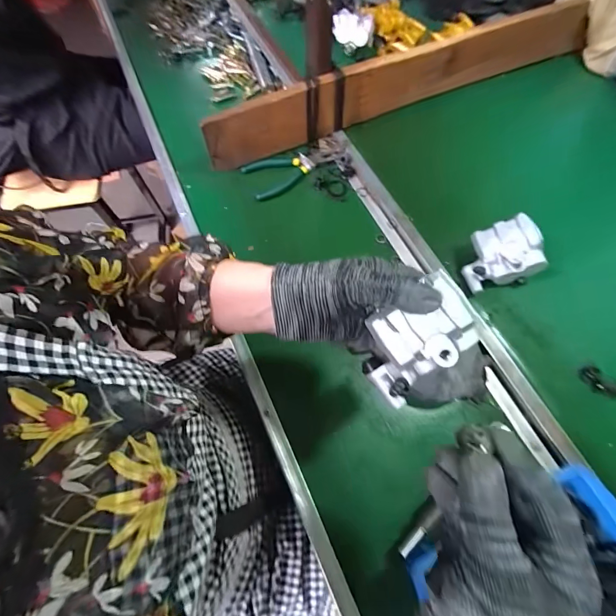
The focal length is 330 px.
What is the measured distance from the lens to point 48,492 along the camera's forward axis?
179 mm

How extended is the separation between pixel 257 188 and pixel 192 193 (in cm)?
10.3

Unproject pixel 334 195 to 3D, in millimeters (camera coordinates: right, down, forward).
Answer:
(42, -177, 522)

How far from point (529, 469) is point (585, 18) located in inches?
33.11

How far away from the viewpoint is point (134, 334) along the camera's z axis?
1.118 feet

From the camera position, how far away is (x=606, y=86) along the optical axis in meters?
0.639

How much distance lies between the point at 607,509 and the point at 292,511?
34.2cm

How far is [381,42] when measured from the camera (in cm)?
65.9

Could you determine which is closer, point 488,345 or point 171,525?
point 171,525

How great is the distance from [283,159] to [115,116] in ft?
1.641

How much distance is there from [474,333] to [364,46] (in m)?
0.664

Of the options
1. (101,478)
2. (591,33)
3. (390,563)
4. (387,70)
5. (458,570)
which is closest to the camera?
(458,570)

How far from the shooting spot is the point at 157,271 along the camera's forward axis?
0.286 metres

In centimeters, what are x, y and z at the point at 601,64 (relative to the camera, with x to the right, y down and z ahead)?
(56.3, -46.8, 63.6)

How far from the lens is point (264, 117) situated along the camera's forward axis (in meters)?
0.480

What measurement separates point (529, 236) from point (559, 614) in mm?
387

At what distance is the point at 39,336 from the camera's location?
0.203m

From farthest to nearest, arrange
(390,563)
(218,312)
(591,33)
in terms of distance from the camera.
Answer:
(591,33)
(390,563)
(218,312)

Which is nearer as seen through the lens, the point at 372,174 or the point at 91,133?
the point at 372,174

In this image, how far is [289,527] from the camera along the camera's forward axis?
0.430 meters

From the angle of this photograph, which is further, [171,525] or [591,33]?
[591,33]

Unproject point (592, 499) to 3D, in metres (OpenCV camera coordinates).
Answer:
(0.276, 0.186, 0.321)

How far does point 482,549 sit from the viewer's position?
169mm
